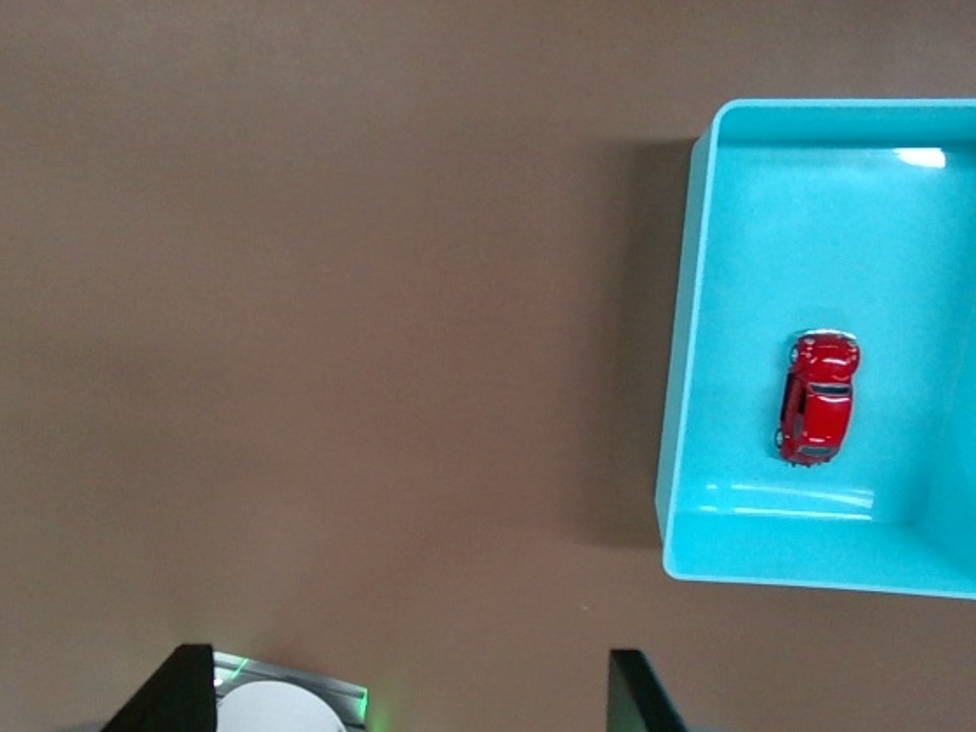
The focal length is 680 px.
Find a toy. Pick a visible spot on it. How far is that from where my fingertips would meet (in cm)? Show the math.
Where the fingertips would meet: at (417, 665), depth ≈ 16.4 cm
Toy: at (816, 395), depth ≈ 50.3 cm
Ahead = object depth - fingertip depth = 50.3 - 16.4 = 33.9 cm
Right of the fingertips ≈ 27.7 cm
Down from the fingertips ≈ -7.8 cm
Straight-line distance = √(ahead² + right² + down²) = √(33.9² + 27.7² + (-7.8)²) = 44.5 cm
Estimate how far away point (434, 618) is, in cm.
63.4
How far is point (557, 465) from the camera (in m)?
0.58
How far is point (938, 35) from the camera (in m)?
0.46
